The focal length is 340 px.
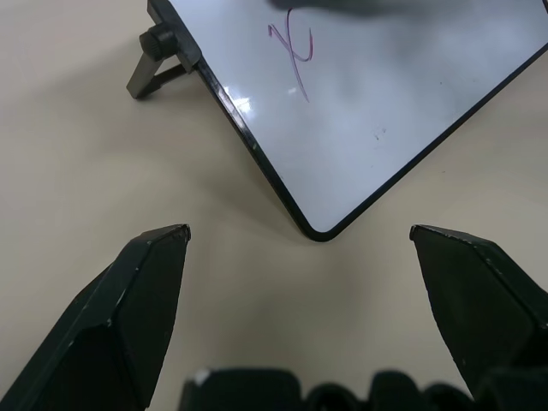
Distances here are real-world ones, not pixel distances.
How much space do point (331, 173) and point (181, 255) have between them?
9.7 cm

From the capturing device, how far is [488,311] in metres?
0.07

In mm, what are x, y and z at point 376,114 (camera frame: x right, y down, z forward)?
(56, -50, 182)

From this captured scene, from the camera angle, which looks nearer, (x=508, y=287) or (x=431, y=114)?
(x=508, y=287)

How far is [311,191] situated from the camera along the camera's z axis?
0.16 metres

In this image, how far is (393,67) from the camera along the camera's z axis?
0.618 feet

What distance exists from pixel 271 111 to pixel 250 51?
1.17 inches

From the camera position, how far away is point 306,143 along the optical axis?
6.52 inches

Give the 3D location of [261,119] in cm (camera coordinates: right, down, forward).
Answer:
(-0.6, -4.1, 15.9)

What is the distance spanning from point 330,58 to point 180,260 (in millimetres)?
133

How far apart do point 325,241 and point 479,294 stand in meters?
0.10

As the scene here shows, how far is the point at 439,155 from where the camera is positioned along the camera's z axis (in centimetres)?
21.0

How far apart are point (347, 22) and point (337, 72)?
0.094 feet

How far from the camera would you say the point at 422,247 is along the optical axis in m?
0.10

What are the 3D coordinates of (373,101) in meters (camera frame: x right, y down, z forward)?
(0.054, -0.057, 0.182)

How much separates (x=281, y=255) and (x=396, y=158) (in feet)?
0.28

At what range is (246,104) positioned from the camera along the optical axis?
157 millimetres

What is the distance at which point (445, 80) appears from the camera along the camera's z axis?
204 mm

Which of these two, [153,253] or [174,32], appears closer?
[153,253]

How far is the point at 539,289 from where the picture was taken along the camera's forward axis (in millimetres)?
64

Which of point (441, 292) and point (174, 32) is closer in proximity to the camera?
point (441, 292)
